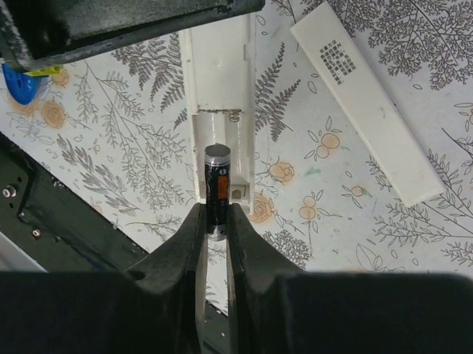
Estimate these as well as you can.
In this photo, of the white strip at (356, 89) and the battery, the more distant one is the white strip.
The longest visible dimension of the white strip at (356, 89) is 5.9 inches.
